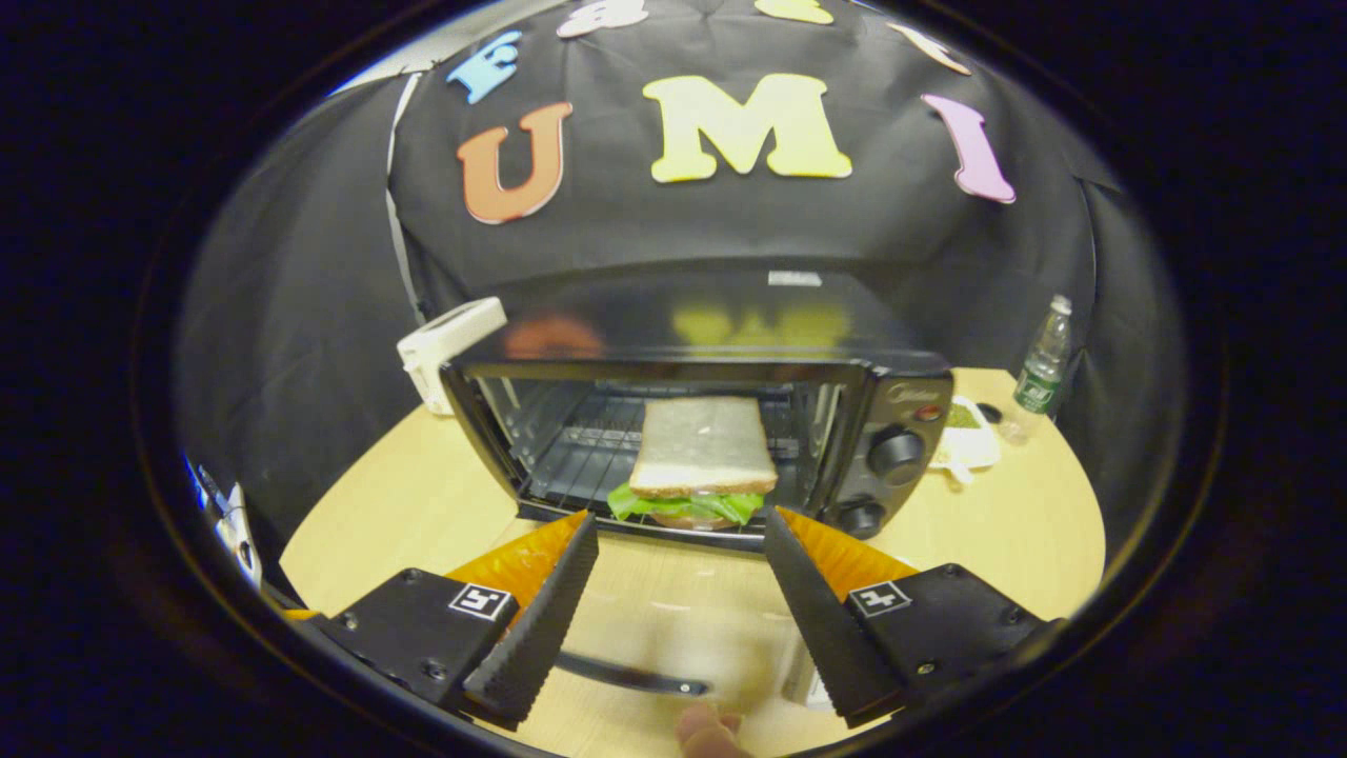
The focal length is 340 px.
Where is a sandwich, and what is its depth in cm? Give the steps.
Position in the image: (703, 475)
Edges: (636, 463), (771, 463)
Apparent size = 771 − 636 = 135 px
Physical size ≈ 11.2 cm
Distance from the camera = focal length × physical size / apparent size = 340 × 11.2 / 135 = 28.2 cm
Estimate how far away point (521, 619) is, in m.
0.062
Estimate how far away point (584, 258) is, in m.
0.597
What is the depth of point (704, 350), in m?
0.198
